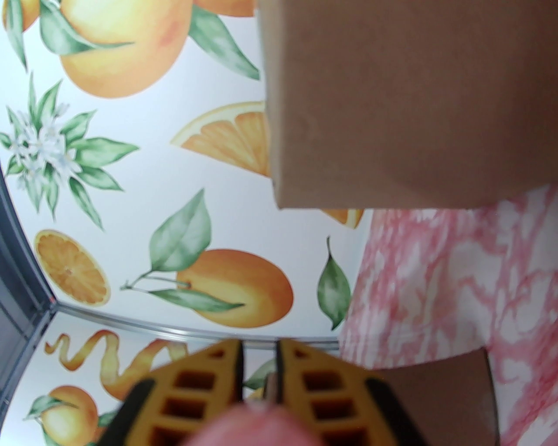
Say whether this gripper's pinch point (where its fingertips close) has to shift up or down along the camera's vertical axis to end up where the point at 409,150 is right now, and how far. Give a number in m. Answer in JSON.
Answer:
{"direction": "up", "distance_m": 0.067}

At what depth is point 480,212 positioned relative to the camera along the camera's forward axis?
0.589 ft

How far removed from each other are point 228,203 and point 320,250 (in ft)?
0.675

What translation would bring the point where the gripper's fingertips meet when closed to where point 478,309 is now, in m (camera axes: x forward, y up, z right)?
(0.075, -0.030, 0.169)

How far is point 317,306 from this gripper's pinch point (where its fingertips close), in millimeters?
618

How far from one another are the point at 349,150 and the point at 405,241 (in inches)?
11.89

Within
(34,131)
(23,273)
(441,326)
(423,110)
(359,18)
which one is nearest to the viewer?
(359,18)

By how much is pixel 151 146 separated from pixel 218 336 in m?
0.542

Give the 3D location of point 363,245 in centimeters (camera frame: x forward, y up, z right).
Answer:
(55.8, -7.3, 20.5)

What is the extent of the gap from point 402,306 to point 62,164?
688 millimetres

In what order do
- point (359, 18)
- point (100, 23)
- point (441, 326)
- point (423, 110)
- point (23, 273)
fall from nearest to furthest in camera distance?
point (359, 18) < point (423, 110) < point (441, 326) < point (100, 23) < point (23, 273)

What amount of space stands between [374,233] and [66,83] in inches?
25.39

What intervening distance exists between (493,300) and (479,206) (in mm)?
73

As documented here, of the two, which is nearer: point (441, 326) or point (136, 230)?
point (441, 326)

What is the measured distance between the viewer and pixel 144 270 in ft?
2.152

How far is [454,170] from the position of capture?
0.096m

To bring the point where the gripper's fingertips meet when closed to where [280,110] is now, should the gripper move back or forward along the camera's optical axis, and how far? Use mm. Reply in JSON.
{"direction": "back", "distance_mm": 27}

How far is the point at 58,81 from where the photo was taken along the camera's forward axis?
0.420 meters

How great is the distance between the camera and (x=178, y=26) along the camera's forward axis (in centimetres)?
37.4

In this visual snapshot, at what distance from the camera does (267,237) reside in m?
0.569

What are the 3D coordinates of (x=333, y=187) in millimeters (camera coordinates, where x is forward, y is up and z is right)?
(128, 10, 32)

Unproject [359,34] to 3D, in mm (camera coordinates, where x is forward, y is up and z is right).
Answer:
(37, 27, 15)

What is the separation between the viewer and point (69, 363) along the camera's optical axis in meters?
0.623

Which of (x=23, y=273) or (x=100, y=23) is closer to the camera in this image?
(x=100, y=23)

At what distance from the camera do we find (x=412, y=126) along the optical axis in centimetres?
6.5

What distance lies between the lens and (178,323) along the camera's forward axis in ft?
2.481

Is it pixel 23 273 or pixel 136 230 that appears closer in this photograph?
pixel 136 230
